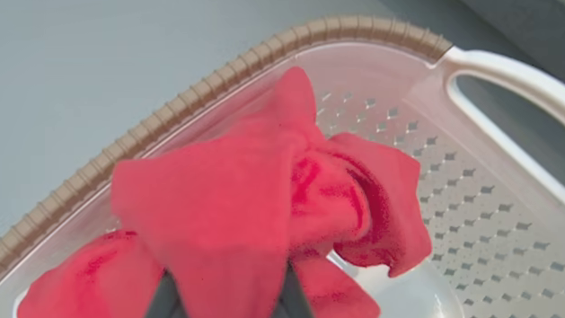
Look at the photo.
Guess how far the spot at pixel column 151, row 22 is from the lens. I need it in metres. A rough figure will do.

It's roughly 0.41 metres from the lens.

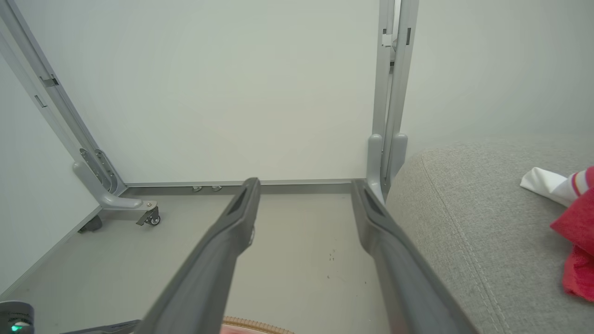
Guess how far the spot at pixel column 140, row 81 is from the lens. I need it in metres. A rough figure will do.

It's roughly 0.65 metres from the lens.

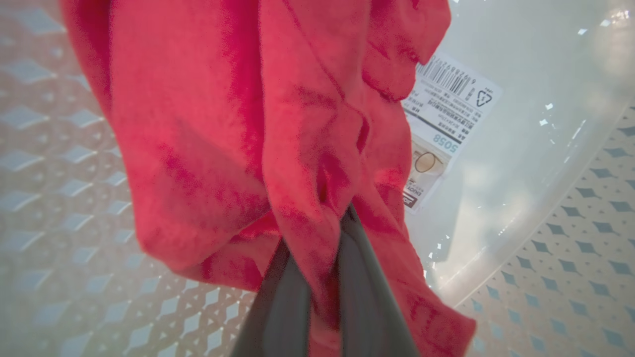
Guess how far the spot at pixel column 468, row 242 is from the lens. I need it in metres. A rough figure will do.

It's roughly 0.17 metres from the lens.

